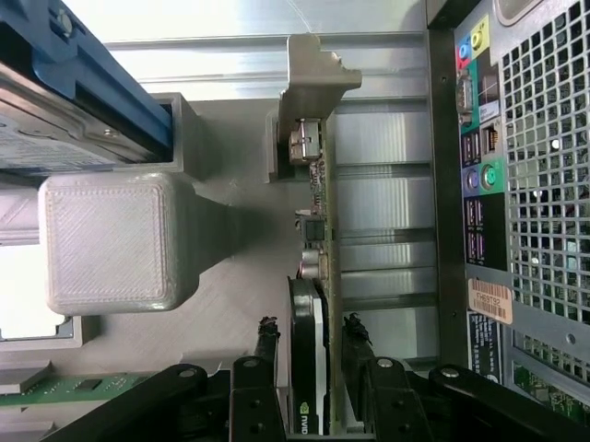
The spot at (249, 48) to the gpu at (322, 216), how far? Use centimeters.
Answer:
approx 13.4 centimeters
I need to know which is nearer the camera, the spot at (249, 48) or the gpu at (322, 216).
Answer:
the gpu at (322, 216)
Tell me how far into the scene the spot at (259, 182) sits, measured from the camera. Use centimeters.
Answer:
It's 21.1 centimeters away.
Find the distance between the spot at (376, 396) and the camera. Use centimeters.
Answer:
The camera is 8.8 centimeters from the spot at (376, 396).
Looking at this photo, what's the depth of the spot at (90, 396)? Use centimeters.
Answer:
About 18.4 centimeters from the camera.
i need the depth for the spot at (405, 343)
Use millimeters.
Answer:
220 millimeters from the camera.
